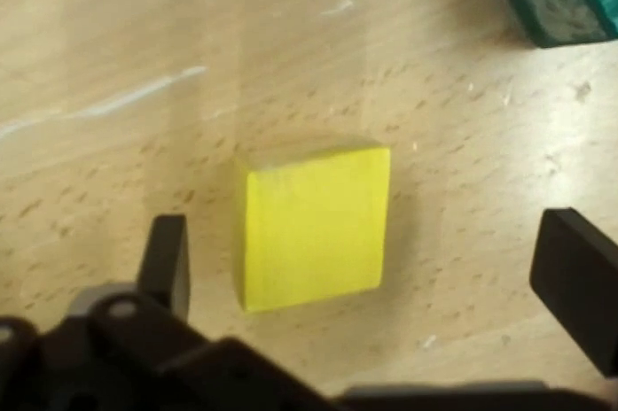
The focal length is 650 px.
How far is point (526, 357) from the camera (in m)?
0.214
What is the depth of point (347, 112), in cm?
19.8
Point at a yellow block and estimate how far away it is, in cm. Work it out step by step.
Location: (310, 188)
Edge pixels: (237, 227), (385, 227)
Apparent size = 385 - 237 = 148 px
Actual size ~ 4.0 cm
Distance from the camera = focal length * actual size / apparent size = 650 * 4.0 / 148 = 17.6 cm
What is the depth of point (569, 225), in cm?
14.6
